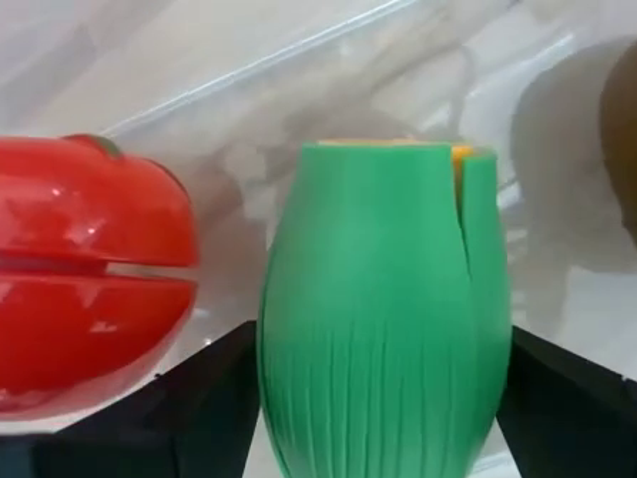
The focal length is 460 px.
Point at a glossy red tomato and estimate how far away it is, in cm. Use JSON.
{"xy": [19, 337], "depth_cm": 6.9}
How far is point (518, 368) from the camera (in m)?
0.086
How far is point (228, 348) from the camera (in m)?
0.086
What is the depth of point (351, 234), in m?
0.077
